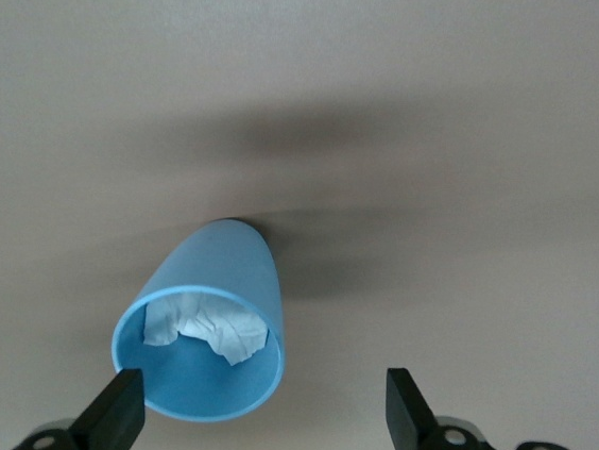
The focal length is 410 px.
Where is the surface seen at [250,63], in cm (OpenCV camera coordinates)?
(-2.9, -9.3, 23.6)

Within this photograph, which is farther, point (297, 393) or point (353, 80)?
point (297, 393)

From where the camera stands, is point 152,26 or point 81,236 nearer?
point 152,26

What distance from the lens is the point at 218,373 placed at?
0.230m

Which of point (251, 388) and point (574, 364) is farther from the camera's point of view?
point (574, 364)

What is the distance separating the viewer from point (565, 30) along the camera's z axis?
23.3 centimetres

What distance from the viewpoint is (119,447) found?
0.129m

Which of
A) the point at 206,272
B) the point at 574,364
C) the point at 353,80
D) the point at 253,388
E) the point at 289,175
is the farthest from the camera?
the point at 574,364

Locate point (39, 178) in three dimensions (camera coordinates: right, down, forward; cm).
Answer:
(-16.7, -3.0, 26.0)

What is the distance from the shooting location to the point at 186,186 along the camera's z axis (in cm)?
26.4

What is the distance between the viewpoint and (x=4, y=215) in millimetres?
269

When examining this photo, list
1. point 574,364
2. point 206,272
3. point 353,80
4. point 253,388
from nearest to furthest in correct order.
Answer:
point 206,272 → point 253,388 → point 353,80 → point 574,364

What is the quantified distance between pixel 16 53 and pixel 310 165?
0.183 meters

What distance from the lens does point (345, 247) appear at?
0.283 metres

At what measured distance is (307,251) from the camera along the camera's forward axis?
284mm

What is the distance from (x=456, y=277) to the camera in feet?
0.967

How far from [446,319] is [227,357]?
6.58 inches

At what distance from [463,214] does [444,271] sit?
0.144 feet

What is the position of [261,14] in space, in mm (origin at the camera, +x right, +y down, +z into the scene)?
(-21, -117, 226)

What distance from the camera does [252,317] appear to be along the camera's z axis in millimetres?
233

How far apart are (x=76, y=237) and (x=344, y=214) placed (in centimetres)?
18.3

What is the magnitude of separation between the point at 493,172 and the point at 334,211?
10.5cm

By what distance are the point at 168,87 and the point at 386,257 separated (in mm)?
179
